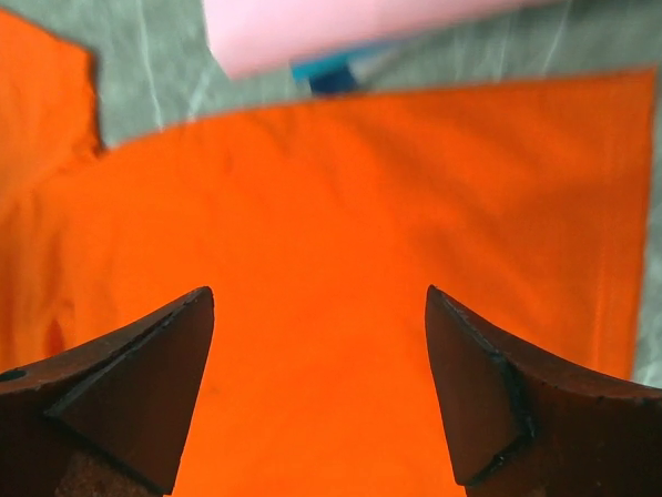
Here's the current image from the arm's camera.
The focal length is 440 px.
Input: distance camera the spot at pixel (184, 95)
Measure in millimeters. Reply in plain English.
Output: From where the picture was taken, the spot at pixel (184, 95) is about 308mm away.
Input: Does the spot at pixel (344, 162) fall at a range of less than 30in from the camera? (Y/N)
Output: Y
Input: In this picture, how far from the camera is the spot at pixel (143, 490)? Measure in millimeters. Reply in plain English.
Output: Measured from the camera, the spot at pixel (143, 490) is 97mm away.
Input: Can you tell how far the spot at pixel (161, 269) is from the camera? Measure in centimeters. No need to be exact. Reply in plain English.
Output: Relative to the camera, the spot at pixel (161, 269) sits at a depth of 33cm.
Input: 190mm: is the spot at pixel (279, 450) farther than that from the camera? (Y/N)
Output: Y
